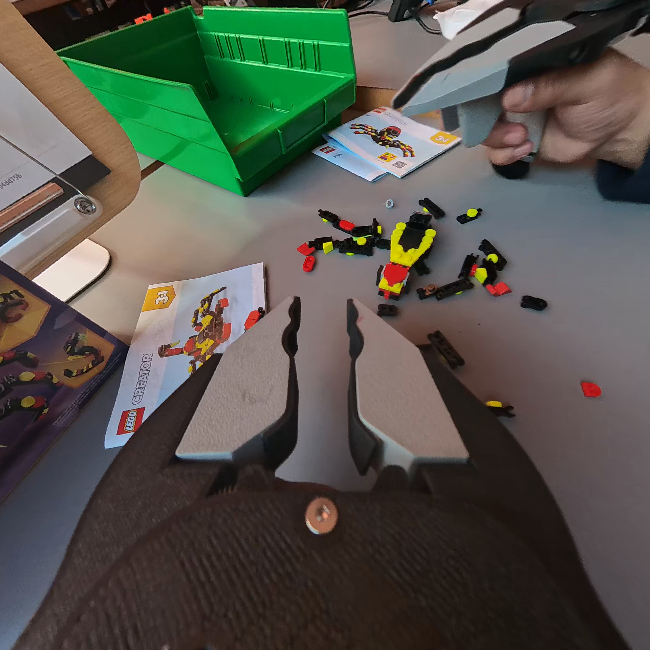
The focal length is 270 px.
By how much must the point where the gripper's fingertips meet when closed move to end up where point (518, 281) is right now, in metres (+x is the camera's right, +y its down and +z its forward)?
(0.148, -0.018, 0.055)

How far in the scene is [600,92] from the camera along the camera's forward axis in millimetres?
187

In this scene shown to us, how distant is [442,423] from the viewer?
7.1 centimetres

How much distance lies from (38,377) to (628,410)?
0.334 meters

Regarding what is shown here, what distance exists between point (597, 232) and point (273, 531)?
1.028 ft

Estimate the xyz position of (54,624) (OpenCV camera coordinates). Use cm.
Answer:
(-4.1, 4.5, 4.1)

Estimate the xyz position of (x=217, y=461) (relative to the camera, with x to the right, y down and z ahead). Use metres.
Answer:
(-0.025, 0.032, 0.063)

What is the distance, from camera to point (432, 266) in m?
0.224

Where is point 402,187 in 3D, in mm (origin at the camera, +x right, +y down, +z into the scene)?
(80, -144, 285)

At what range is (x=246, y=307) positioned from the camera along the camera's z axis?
216 mm

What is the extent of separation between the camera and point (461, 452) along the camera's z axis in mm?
64

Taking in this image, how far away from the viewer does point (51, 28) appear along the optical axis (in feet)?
3.802

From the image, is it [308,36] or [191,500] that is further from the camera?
[308,36]

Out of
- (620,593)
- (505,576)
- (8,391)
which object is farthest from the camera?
(8,391)

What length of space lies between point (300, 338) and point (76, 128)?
22.6 cm

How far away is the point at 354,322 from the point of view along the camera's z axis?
117 millimetres

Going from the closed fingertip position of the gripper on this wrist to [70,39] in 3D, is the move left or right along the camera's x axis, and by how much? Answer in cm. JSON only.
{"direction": "left", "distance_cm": 114.4}

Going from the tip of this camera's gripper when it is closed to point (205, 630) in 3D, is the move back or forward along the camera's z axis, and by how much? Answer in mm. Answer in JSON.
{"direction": "back", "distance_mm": 114}

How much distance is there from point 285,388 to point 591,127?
295 millimetres

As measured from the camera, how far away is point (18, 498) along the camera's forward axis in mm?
160

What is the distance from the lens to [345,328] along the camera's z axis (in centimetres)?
20.2

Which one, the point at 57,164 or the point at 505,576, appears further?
the point at 57,164

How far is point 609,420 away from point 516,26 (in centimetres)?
26.0

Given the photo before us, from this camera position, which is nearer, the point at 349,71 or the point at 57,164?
the point at 57,164

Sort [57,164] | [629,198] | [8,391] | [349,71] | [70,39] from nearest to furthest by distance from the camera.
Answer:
[8,391] → [57,164] → [629,198] → [349,71] → [70,39]

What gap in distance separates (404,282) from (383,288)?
16mm

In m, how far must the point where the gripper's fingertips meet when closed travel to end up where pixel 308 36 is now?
0.371
